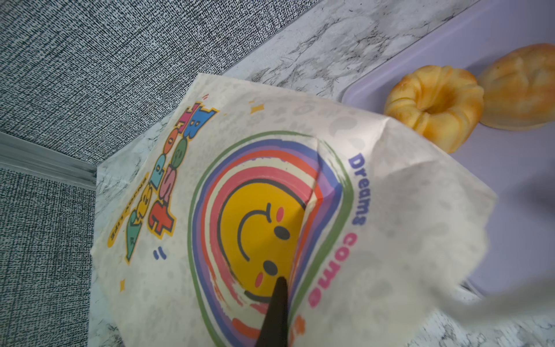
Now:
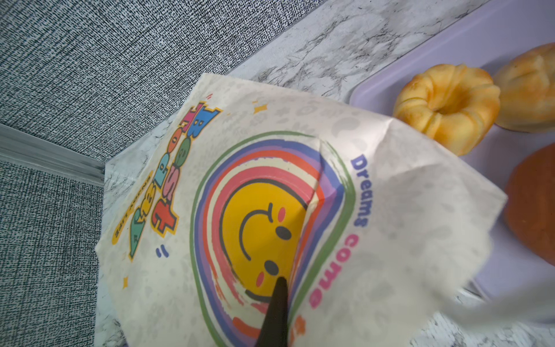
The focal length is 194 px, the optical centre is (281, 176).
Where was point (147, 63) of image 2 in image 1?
[139, 64]
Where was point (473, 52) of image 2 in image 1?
[459, 54]
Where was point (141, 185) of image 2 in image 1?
[136, 186]
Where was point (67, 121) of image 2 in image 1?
[56, 124]
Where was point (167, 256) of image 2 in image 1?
[165, 258]
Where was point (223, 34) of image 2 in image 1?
[216, 35]
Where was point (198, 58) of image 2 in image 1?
[191, 59]
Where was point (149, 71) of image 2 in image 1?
[141, 73]
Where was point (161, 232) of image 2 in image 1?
[159, 233]
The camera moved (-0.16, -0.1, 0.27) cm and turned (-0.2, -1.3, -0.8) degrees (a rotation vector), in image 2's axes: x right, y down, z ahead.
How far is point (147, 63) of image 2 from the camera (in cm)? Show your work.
In image 1: (139, 64)
Lens distortion: small, but non-square pixels can throw off triangulation
Depth by eye ≈ 36.9 cm
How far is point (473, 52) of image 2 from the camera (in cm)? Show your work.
In image 1: (459, 54)
Lens distortion: small, but non-square pixels can throw off triangulation
Depth by eye ≈ 22.5 cm
